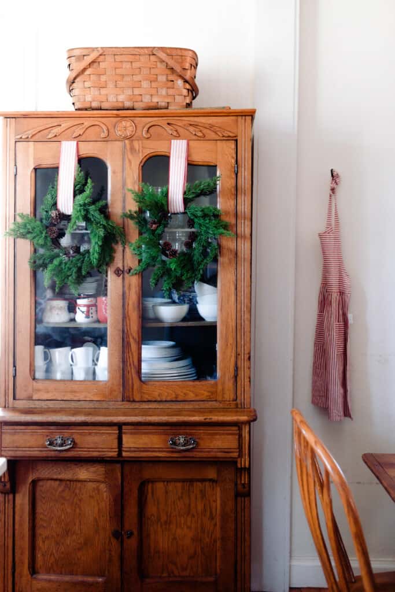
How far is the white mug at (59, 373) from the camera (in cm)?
172.8
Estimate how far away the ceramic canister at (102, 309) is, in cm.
171.4
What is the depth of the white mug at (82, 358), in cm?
172.9
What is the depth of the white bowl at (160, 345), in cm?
172.0
